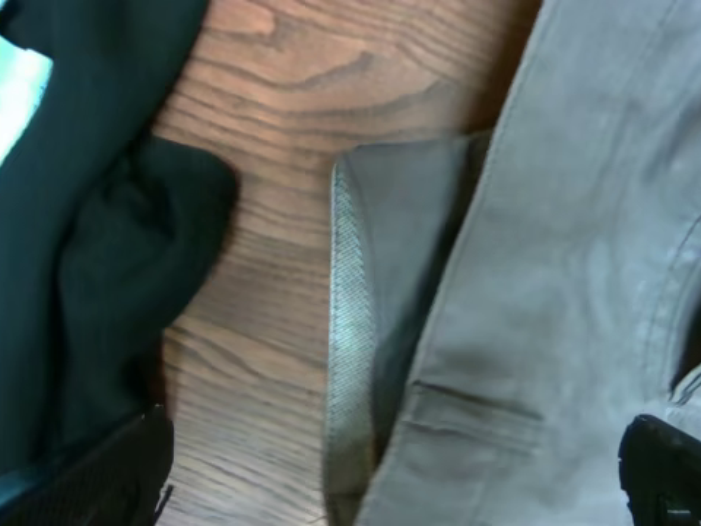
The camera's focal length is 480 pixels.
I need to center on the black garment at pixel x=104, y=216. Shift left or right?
left
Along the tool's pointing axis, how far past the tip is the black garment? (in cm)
7.4
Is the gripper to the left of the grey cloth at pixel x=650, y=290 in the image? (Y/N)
Y.
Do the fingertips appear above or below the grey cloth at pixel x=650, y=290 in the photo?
Below.
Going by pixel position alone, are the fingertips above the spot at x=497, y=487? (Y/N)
Y.
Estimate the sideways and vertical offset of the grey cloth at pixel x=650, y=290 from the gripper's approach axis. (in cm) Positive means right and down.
[10.1, 2.0]
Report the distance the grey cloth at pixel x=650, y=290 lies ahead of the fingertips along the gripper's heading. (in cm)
9.5
